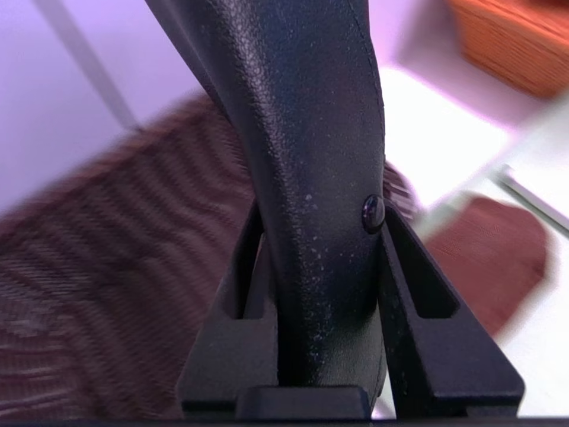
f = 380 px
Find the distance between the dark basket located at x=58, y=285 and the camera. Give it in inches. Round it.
12
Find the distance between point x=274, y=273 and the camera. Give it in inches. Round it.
3
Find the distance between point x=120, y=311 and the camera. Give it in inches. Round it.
13
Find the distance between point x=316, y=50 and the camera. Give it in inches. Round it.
3
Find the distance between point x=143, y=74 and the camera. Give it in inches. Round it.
11
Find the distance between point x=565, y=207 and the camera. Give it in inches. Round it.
13
